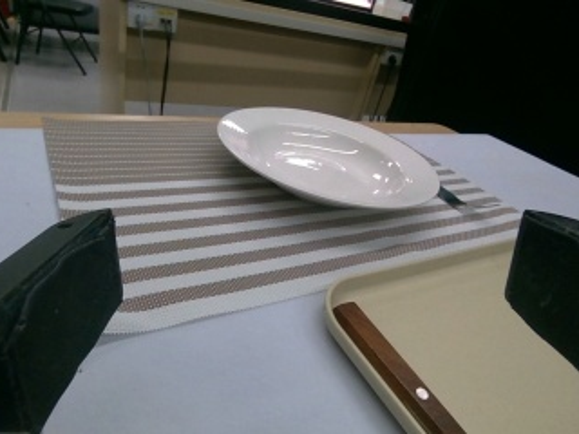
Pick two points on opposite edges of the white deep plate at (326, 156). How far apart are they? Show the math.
True span ≈ 20.3 cm
Edge pixels: (218, 129), (438, 189)
Span in the image = √((438 − 218)² + (189 − 129)²) = 228 px
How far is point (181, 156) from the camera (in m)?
0.376
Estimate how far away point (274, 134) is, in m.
0.418
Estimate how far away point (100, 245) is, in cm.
8.3
